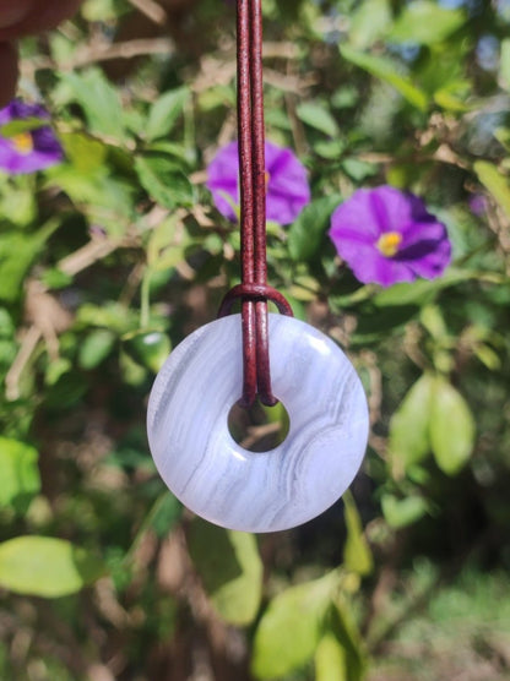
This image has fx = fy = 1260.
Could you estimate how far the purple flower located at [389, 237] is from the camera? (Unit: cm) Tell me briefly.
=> Roughly 26.3 centimetres.
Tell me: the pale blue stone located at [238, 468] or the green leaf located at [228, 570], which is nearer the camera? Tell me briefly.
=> I'd say the pale blue stone.
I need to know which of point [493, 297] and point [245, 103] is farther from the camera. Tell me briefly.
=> Point [493, 297], it's more distant.
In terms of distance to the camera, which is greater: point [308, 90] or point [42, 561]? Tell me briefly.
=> Probably point [308, 90].
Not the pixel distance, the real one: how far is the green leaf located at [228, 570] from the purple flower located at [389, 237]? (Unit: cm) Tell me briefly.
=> approx 8.0 centimetres
